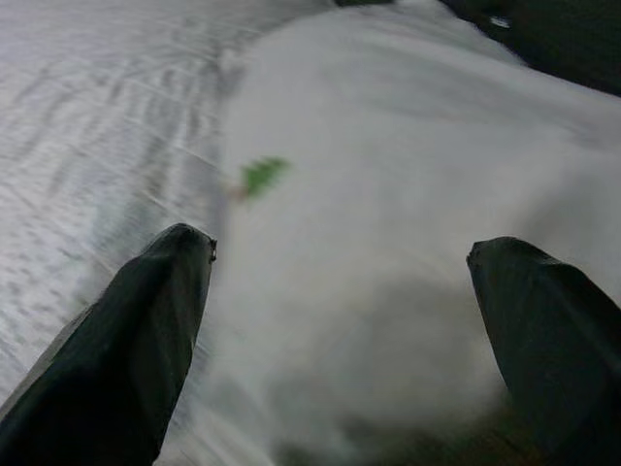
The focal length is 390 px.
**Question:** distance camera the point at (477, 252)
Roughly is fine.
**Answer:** Looks like 10 cm.

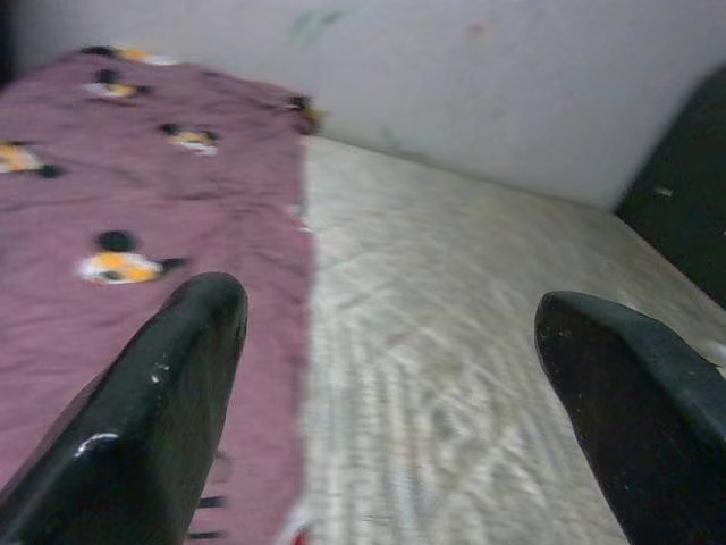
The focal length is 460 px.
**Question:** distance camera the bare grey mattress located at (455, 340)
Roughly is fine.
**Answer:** Looks like 75 cm.

